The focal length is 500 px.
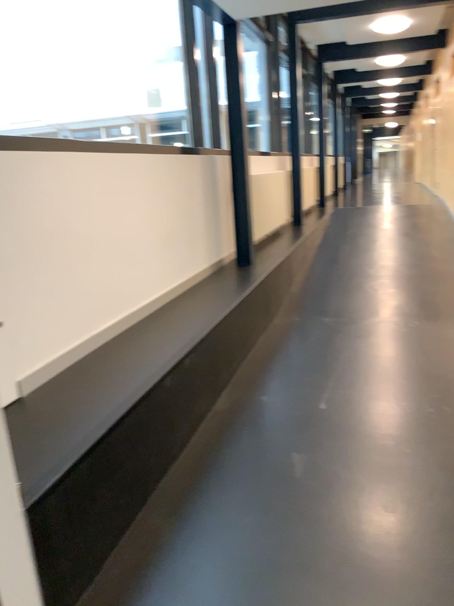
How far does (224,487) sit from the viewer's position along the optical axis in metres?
2.27

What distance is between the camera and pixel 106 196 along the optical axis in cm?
298

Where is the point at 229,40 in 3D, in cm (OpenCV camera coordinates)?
(3, -228, 448)

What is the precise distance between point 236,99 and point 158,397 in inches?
126

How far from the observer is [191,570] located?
5.93 ft

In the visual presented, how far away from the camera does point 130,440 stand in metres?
2.15

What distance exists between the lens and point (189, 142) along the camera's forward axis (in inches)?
177

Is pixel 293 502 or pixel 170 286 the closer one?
pixel 293 502

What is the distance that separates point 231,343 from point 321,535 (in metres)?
1.80

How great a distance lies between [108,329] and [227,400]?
85 centimetres

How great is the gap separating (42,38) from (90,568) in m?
3.88

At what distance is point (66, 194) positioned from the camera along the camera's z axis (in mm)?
2582

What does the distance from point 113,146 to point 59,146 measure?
0.58 meters

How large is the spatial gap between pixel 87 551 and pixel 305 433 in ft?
4.20

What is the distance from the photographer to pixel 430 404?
2.90 metres

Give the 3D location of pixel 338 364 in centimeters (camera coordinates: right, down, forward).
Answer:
(79, 48, 354)

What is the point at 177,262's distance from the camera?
4.08m

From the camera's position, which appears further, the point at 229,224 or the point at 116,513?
the point at 229,224

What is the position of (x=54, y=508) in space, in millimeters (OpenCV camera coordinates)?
(-561, 695, 1644)

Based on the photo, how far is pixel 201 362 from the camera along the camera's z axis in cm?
301

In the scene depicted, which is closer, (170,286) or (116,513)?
(116,513)

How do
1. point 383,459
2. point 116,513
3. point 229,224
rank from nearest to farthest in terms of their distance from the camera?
point 116,513, point 383,459, point 229,224

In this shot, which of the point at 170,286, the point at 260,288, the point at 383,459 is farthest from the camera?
the point at 260,288
